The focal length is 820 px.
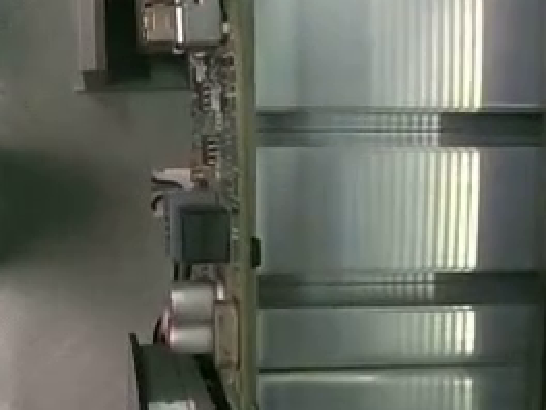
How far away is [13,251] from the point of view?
18.4 centimetres

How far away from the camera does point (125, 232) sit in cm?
18.9

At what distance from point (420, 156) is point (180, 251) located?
0.100 metres

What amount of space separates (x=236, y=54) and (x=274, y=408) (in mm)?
119

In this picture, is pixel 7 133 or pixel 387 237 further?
pixel 387 237

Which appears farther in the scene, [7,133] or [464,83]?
[464,83]

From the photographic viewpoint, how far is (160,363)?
0.131 metres

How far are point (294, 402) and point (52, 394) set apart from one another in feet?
0.197

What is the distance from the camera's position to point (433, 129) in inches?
8.16

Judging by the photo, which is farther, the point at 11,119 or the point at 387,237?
the point at 387,237

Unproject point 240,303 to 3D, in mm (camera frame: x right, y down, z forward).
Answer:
(-5, 14, 115)

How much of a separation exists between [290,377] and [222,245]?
94 mm

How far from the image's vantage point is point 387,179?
0.206 m

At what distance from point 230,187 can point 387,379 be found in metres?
0.109

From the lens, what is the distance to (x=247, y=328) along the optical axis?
11.6 centimetres

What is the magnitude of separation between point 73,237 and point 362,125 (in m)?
0.075

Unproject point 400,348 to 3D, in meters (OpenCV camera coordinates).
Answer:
(0.031, 0.036, 0.209)

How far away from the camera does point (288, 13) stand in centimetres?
19.9

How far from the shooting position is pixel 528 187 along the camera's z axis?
0.212 metres

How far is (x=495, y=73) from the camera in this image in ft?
0.686

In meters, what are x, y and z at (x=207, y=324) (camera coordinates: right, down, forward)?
(-0.010, 0.018, 0.123)
